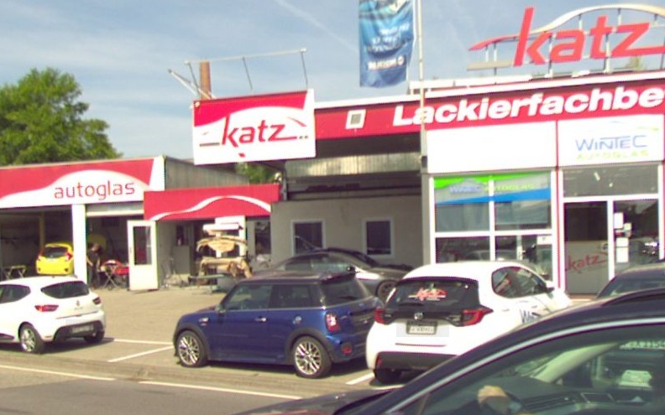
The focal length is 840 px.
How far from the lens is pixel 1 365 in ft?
46.6

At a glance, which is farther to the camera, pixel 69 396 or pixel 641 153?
pixel 641 153

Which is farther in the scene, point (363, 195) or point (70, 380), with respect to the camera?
point (363, 195)

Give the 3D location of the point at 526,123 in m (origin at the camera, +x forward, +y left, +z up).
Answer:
(18.59, -4.07, 1.71)

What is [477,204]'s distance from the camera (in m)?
18.9

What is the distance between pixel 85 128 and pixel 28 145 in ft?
10.2

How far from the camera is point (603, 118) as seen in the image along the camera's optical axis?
18.3 meters

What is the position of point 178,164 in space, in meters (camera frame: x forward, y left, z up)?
(32.21, 6.01, 1.63)

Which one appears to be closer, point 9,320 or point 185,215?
point 9,320

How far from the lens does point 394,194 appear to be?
90.3 feet

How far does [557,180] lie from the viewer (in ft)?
60.9

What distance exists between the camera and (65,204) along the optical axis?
31469 mm

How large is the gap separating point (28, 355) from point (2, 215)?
19.2m

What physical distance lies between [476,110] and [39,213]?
19.9 metres

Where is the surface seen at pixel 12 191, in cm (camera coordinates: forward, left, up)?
(3196, 1261, 64)

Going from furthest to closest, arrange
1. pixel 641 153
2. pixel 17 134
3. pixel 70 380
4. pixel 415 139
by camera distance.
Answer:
pixel 17 134 → pixel 415 139 → pixel 641 153 → pixel 70 380

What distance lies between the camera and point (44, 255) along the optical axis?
3296 centimetres

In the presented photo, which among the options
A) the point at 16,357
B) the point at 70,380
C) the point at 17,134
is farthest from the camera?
the point at 17,134

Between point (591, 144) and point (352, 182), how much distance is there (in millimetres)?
10333

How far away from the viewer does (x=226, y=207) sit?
28316 mm

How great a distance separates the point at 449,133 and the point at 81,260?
17.7m

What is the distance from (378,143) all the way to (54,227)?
889 inches

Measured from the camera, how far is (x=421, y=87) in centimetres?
1901
